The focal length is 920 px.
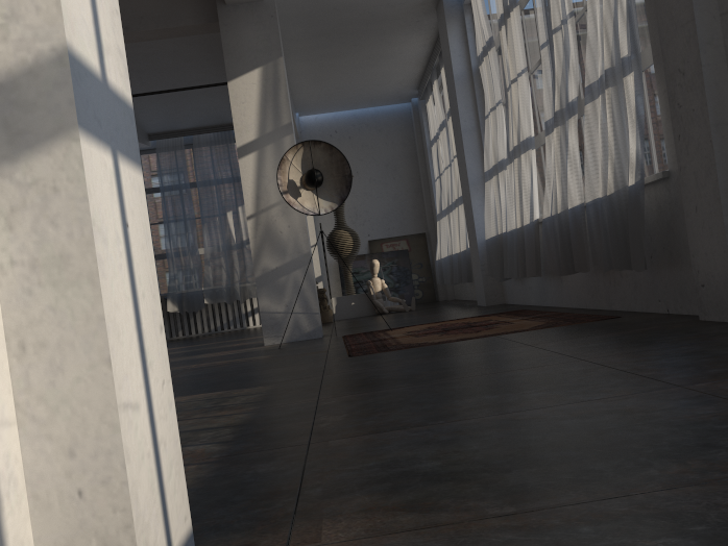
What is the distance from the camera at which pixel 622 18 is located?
5626 millimetres

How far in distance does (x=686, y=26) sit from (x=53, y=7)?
3949mm

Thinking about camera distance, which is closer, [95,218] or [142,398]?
[95,218]

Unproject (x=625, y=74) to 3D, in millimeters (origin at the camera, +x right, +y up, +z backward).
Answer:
(1602, 1219, -5615)

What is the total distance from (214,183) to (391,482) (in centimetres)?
1654

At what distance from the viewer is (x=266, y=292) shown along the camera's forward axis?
30.7 feet

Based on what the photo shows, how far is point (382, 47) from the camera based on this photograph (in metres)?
13.8

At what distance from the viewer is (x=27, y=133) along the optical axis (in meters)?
1.28

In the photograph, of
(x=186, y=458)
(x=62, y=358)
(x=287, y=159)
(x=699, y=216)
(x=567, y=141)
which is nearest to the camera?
(x=62, y=358)

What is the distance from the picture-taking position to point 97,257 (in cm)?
128

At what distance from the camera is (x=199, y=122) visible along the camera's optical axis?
688 inches

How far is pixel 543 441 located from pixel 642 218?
11.6 ft

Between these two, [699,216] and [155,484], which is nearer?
[155,484]

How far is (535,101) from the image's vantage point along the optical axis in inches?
351

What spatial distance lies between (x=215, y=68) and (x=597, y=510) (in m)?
13.0

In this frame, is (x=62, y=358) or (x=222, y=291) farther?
(x=222, y=291)

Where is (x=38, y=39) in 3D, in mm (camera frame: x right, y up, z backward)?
(-443, 318, -1280)

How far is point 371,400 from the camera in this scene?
3449mm

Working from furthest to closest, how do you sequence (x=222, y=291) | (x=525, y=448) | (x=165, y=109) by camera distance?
(x=222, y=291), (x=165, y=109), (x=525, y=448)

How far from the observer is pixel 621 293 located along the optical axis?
664 centimetres

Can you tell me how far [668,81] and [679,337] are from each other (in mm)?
1528

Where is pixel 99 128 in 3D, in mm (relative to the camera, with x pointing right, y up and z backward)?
(-395, 216, -1401)

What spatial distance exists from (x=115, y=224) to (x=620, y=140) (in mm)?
4876
